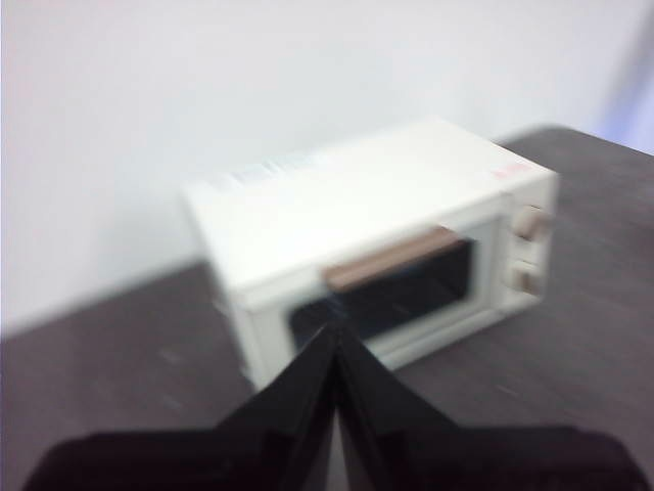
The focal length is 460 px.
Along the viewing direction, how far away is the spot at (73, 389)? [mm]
575 millimetres
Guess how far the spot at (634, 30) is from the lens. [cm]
103.1 centimetres
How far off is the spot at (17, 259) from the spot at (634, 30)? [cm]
127.0 centimetres
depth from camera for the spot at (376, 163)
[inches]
21.7 inches
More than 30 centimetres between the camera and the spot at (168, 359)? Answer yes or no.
yes
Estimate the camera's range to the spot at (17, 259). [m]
0.639 metres
